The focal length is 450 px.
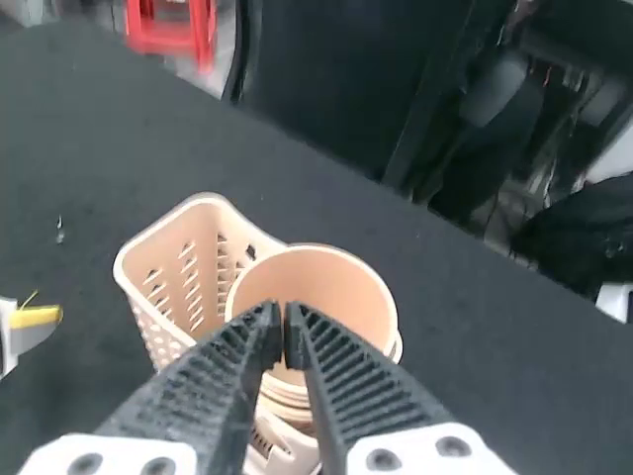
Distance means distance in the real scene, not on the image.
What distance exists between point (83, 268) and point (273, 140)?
0.246m

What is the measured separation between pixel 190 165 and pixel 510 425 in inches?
15.32

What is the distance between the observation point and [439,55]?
62.3 cm

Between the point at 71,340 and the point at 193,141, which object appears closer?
the point at 71,340

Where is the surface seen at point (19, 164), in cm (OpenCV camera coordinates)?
(-29.1, -6.7, 45.0)

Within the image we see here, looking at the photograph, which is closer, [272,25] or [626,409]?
[626,409]

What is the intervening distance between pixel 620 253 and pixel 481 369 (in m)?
0.960

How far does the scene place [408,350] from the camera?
40.0 cm

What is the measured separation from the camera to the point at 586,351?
1.399 feet

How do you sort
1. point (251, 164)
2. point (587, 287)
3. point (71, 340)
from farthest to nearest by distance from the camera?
point (587, 287) > point (251, 164) > point (71, 340)

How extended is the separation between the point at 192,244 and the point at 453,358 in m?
0.257

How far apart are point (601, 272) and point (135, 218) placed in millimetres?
1188

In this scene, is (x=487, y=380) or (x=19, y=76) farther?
(x=19, y=76)

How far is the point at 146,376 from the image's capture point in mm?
352

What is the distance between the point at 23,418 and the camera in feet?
1.059

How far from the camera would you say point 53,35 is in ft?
1.881

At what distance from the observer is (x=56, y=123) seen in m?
0.488

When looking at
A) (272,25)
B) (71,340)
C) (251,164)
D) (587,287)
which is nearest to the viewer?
(71,340)

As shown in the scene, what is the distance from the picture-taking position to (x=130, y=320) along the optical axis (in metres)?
0.375

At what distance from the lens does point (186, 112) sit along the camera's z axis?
524 millimetres

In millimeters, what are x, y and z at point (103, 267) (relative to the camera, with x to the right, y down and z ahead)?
(-183, 32, 397)

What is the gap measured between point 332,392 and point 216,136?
453 mm

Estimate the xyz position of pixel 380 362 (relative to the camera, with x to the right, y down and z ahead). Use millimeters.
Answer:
(16, 30, 103)
